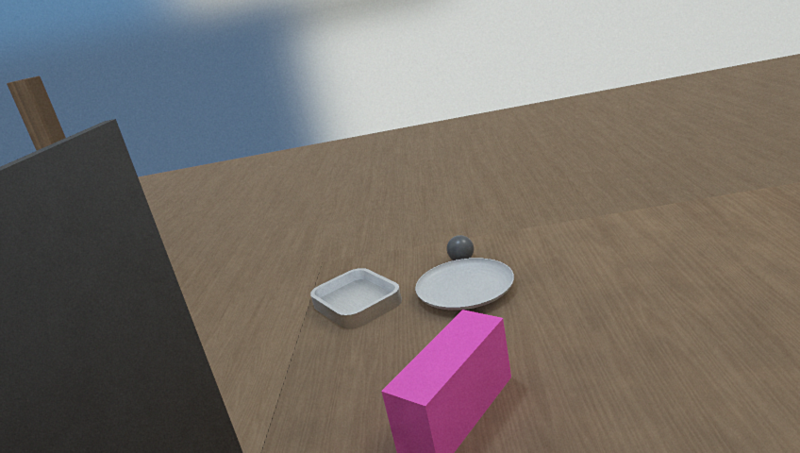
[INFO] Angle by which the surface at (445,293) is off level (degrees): 0°
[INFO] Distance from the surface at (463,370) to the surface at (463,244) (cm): 36 cm
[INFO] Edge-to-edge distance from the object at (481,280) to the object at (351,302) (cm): 2 cm
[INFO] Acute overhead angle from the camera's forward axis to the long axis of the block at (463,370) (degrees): 41°
